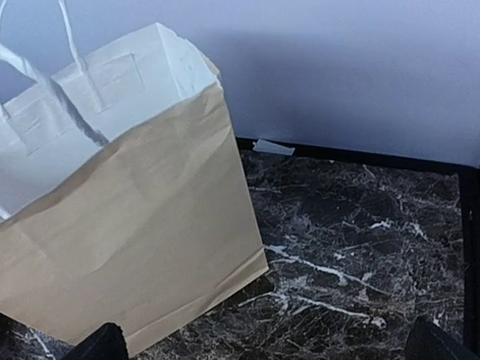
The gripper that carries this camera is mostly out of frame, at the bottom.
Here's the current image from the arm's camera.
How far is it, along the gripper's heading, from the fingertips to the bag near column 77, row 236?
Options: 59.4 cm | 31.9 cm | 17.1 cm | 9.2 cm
9.2 cm
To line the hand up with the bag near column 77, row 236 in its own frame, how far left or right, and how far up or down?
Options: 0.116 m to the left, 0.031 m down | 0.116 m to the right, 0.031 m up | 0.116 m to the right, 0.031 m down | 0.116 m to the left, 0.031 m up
0.116 m to the left, 0.031 m down
